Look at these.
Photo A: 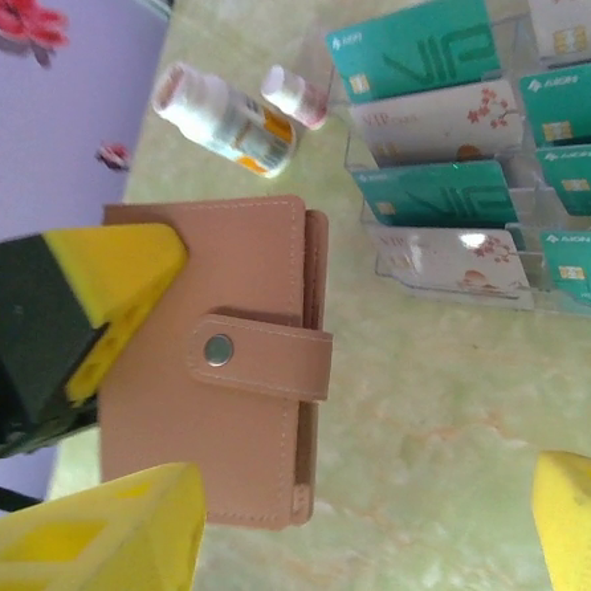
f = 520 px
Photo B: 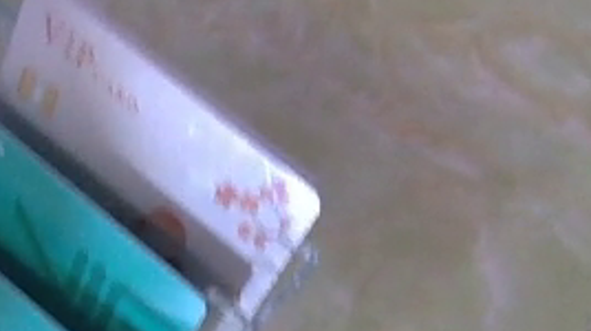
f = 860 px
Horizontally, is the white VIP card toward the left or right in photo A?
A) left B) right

B)

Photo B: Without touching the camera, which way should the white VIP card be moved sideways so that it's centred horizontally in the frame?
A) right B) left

A)

